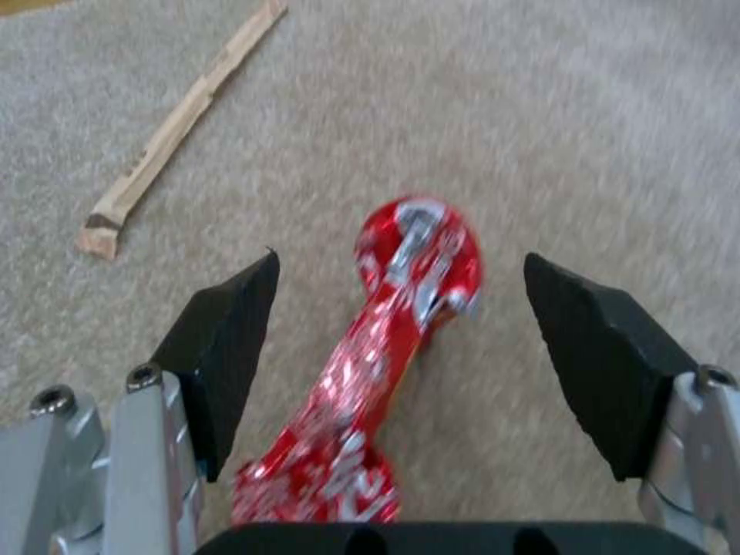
**Question:** Measure point (x=496, y=308) to the crushed red can at (x=401, y=331), straight line.
Options: 199mm | 141mm | 99mm
**Answer:** 99mm

**Question:** Are the camera and the crushed red can at (x=401, y=331) separated by more than 200mm?
Options: No | Yes
**Answer:** No

**Question:** point (x=496, y=308) or point (x=473, y=142) nearer to camera
Options: point (x=496, y=308) | point (x=473, y=142)
**Answer:** point (x=496, y=308)

**Question:** How far away from the viewer does point (x=273, y=145) sit?
Options: 461mm | 309mm | 207mm | 139mm
**Answer:** 309mm

**Question:** Tell me how far into the scene point (x=455, y=94) sits, measured from the camera.
Options: 728mm | 1494mm | 355mm
**Answer:** 355mm

**Question:** Judging from the image, how far is point (x=691, y=305) from point (x=473, y=142)?
Options: 175mm | 322mm
**Answer:** 175mm

